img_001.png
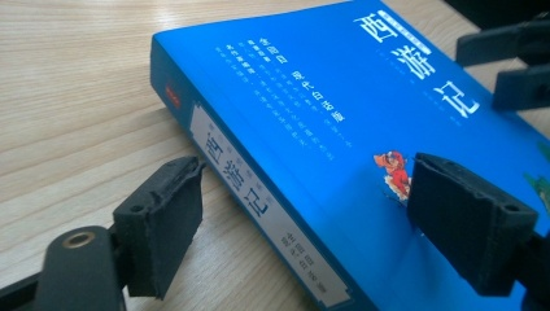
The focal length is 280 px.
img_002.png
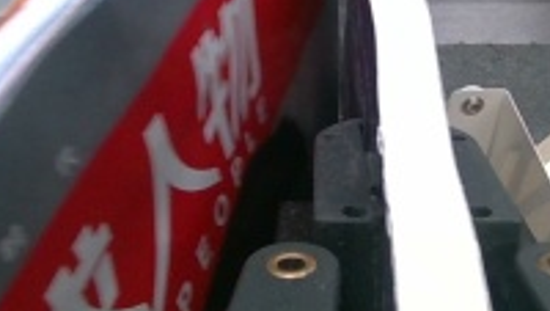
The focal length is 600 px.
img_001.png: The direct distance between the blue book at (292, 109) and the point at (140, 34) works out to 0.119 m.
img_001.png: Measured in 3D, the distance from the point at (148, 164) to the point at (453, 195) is 0.118 m.
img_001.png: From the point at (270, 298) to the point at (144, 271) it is 0.066 m.
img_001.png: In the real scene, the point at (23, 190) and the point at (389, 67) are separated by 0.179 m, point to point.
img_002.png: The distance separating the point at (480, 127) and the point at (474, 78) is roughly 1.297 m.
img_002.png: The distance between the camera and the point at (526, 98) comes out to 1.409 m.
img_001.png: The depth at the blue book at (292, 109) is 0.114 m.
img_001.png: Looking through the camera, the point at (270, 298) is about 0.114 m away.
